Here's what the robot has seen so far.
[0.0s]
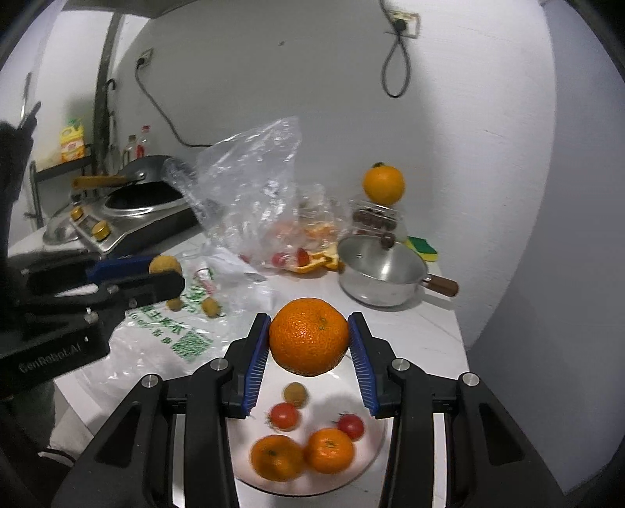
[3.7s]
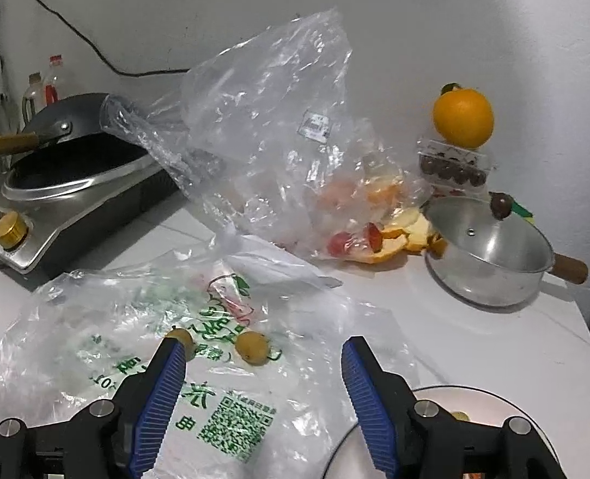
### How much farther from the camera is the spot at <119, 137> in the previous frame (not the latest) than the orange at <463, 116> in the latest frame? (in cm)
36.9 cm

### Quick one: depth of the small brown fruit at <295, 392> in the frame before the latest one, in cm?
~20.4 cm

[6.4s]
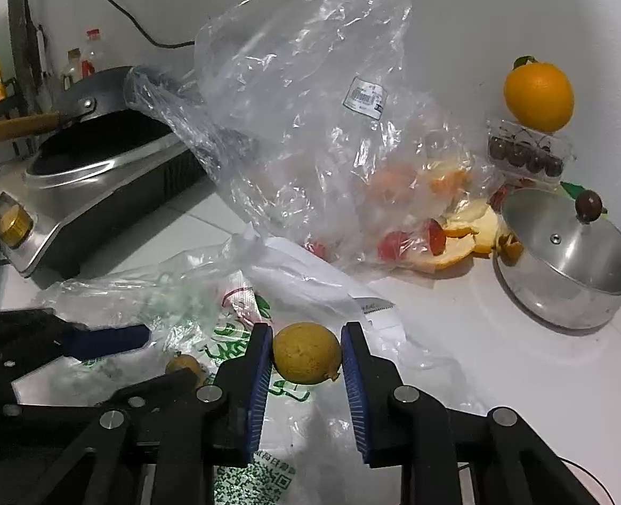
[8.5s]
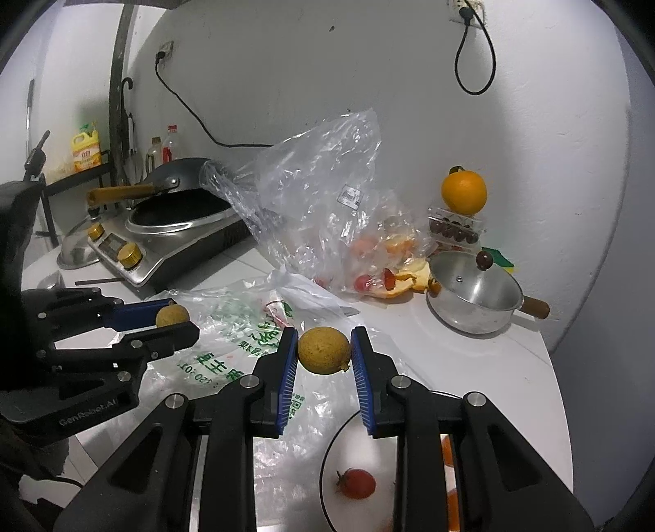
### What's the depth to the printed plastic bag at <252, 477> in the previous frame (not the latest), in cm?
~15.4 cm

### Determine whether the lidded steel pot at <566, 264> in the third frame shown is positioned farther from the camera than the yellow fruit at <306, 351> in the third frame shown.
yes

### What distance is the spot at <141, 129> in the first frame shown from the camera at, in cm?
~72.6 cm

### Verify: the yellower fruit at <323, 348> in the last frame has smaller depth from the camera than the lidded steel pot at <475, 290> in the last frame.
yes

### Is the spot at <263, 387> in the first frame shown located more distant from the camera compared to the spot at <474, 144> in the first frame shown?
no

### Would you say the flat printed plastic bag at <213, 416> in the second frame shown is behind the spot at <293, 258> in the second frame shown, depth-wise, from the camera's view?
no

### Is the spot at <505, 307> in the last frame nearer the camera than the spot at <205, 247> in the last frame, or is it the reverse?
the spot at <505, 307> in the last frame

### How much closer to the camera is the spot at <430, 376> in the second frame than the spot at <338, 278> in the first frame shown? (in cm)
20.1 cm

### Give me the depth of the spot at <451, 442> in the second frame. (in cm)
~6.3 cm

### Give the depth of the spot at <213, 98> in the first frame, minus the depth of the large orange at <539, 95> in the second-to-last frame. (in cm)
33.2 cm

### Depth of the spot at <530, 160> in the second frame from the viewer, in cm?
~50.4 cm

